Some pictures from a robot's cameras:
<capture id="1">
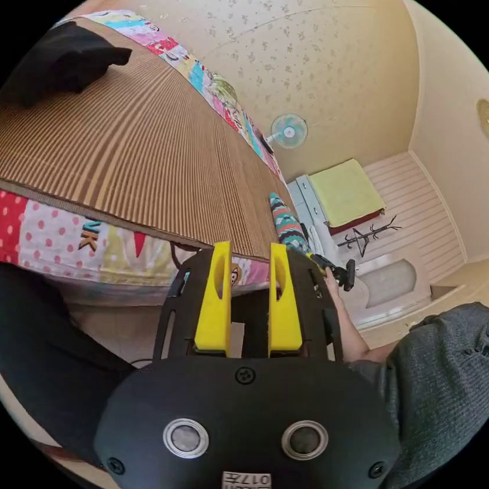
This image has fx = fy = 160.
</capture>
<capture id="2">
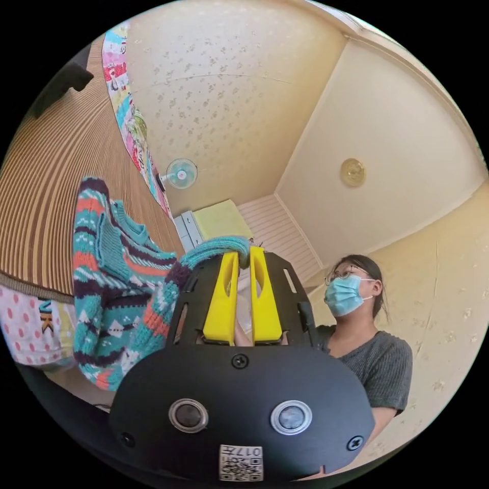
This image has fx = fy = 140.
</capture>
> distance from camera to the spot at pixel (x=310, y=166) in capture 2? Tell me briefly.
Close to 2.66 meters.
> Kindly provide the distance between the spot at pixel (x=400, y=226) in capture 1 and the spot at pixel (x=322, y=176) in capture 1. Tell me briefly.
About 1.83 meters apart.
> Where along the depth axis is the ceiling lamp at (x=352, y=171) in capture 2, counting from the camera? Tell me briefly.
Close to 1.84 meters.
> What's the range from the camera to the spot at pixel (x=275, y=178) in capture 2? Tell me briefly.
It's roughly 3.48 meters from the lens.
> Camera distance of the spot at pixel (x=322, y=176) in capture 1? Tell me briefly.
That's 2.87 meters.
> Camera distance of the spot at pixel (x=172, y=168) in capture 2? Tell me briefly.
That's 1.69 meters.
